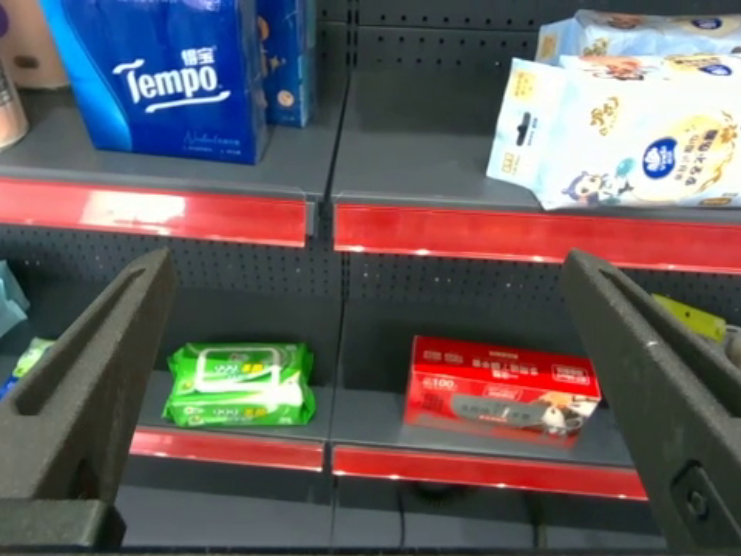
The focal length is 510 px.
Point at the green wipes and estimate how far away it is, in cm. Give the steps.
Pixel: (238, 385)
Edges: (172, 385), (307, 385)
Apparent size = 307 - 172 = 135 px
Physical size ≈ 17.9 cm
Depth = focal length * physical size / apparent size = 510 * 17.9 / 135 = 67.6 cm
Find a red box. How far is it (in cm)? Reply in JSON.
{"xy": [504, 391], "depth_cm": 63.6}
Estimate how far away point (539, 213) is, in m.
0.416
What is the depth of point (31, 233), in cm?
82.5
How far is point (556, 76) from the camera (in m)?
0.385
